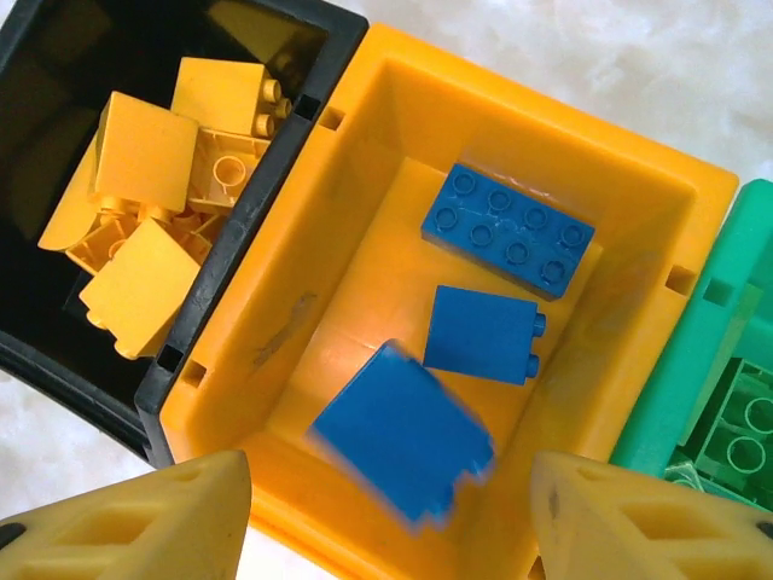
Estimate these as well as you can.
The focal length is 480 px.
Question: Scanning the photo from top to bottom, which of the blue brick at 481,332 or the blue lego at 498,226 would you reach last?
Options: the blue brick | the blue lego
Answer: the blue brick

Question: If the image is read out row by row starting from the top, is the blue brick at 481,332 reached after the blue lego at 498,226?
Options: no | yes
Answer: yes

